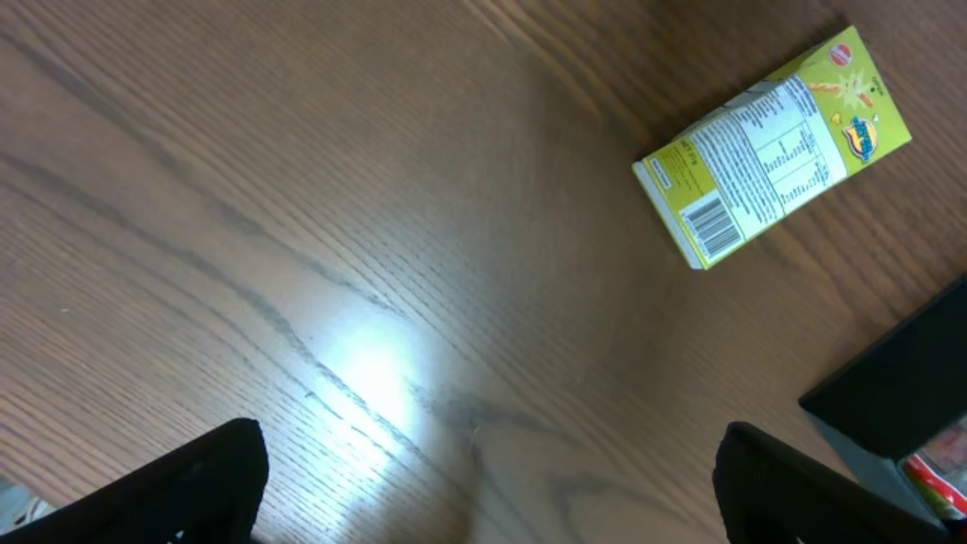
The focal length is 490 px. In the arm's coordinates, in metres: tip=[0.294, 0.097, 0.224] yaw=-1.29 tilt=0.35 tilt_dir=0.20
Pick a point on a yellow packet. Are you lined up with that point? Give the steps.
Yellow packet: at (810, 126)
Spot straight below the gripper: (473, 283)
Error right in the picture ~ 0.198 m
Error up in the picture ~ 0.101 m
Picture right, in the arm's axes = (cos(yaw), sin(yaw)) = (cos(-1.29), sin(-1.29)) = (0.277, -0.961)
Picture up, in the arm's axes = (-sin(yaw), cos(yaw)) = (0.961, 0.277)
Move = error right * picture right + error up * picture up = 0.198 * (0.277, -0.961) + 0.101 * (0.961, 0.277) = (0.152, -0.162) m
New position = tip + move = (0.294, 0.097) + (0.152, -0.162) = (0.446, -0.065) m
Distance to move = sqrt(0.152**2 + (-0.162)**2) = 0.222 m
Lined up (within 0.02 m)? 0.222 >= 0.02, so no
